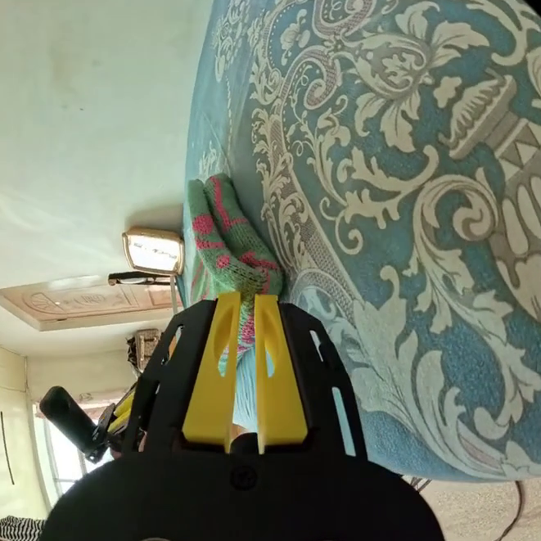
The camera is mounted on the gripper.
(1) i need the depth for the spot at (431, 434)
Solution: 3.3 inches.
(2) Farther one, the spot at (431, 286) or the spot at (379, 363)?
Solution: The spot at (379, 363).
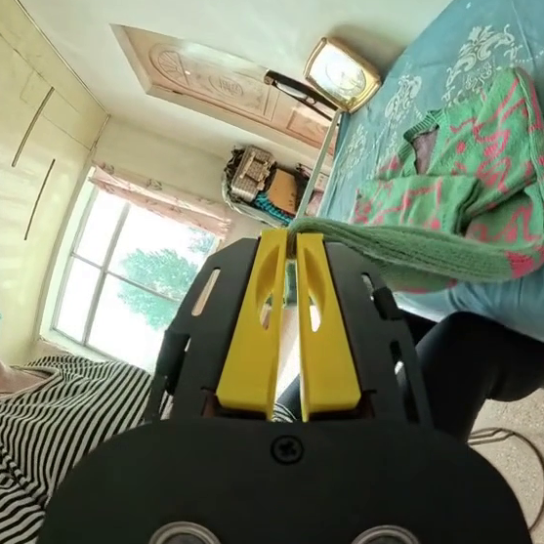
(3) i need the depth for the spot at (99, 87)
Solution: 104.4 inches.
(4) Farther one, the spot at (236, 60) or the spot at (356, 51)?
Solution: The spot at (236, 60).
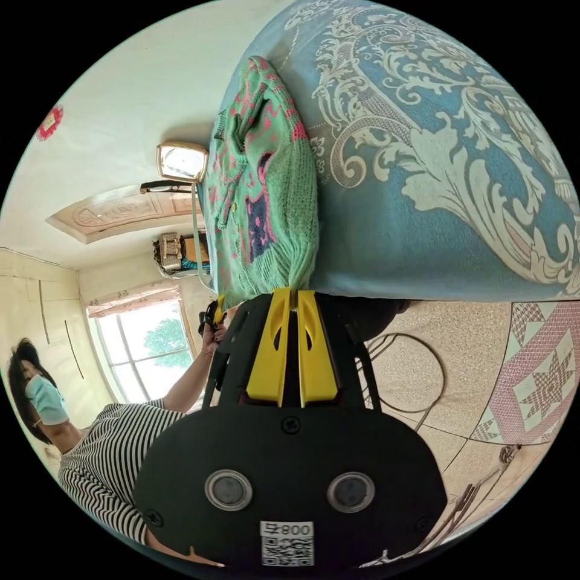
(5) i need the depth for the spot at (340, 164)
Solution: 6.1 inches.
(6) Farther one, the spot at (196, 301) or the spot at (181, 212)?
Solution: The spot at (196, 301).
